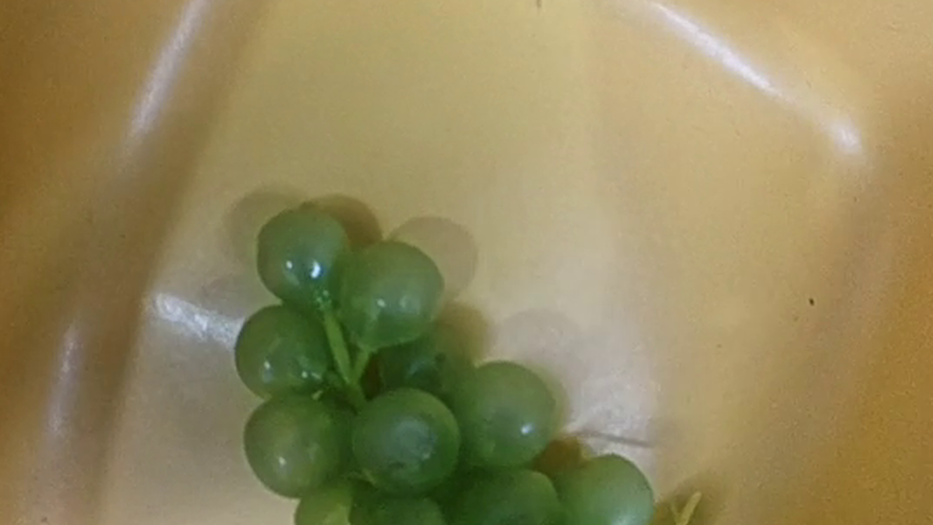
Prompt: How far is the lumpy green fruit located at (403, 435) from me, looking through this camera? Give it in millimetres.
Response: Depth: 90 mm.

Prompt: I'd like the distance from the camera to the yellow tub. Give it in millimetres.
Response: About 117 mm.

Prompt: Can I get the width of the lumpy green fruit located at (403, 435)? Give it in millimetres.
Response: Probably around 17 mm.

